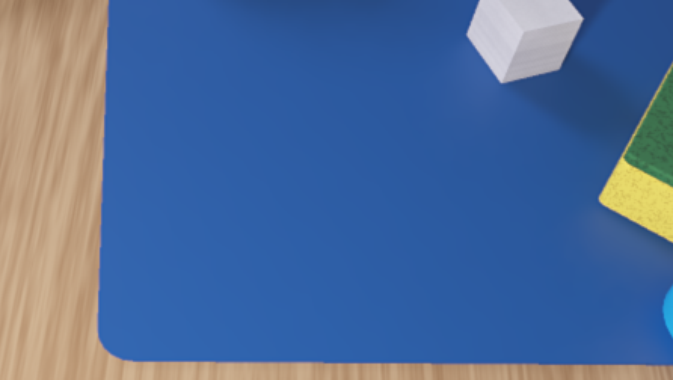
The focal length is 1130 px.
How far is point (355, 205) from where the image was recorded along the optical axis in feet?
1.661

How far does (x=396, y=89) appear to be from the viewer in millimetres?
557

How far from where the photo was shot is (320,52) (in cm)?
56.3

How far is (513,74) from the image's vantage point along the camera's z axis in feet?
1.877

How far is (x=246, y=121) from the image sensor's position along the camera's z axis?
1.724 feet

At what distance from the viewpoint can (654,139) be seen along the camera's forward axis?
1.689ft

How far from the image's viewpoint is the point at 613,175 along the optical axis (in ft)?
1.706
